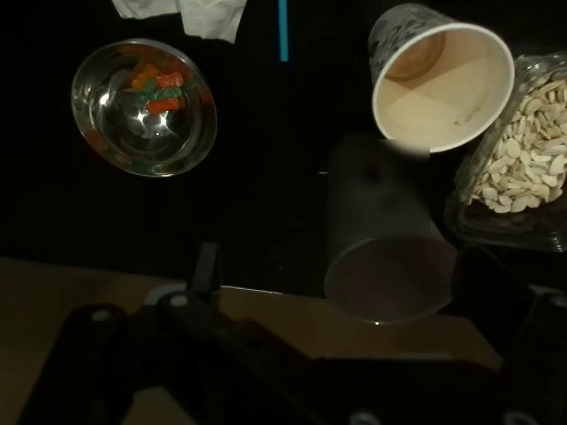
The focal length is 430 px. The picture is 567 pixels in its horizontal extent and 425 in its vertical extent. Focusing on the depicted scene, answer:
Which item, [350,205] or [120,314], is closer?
[120,314]

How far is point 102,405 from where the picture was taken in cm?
8.1

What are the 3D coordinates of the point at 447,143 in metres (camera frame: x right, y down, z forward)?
(0.120, -0.051, 0.330)

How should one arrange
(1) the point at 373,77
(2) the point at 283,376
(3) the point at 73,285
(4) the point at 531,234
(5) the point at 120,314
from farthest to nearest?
(3) the point at 73,285, (4) the point at 531,234, (1) the point at 373,77, (5) the point at 120,314, (2) the point at 283,376

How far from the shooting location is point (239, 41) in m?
0.380

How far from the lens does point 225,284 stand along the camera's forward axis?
56.1 centimetres

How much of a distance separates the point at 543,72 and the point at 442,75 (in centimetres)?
8.1

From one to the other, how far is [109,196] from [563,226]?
0.471 meters

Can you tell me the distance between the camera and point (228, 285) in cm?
56.3

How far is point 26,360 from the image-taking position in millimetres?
444

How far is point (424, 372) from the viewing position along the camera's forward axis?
0.093m

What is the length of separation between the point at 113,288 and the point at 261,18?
0.363 metres

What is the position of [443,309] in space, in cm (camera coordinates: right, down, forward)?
(21.3, 13.0, 59.5)

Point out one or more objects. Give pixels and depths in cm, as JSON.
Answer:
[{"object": "paper cup", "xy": [454, 88], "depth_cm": 35.4}, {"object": "plastic cup", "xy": [387, 280], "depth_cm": 31.6}, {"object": "metal bowl", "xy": [144, 141], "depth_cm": 38.6}]

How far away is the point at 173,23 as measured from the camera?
369mm

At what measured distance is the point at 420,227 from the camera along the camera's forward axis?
295 mm

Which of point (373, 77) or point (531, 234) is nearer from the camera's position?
point (373, 77)

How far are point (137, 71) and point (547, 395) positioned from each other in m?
0.368
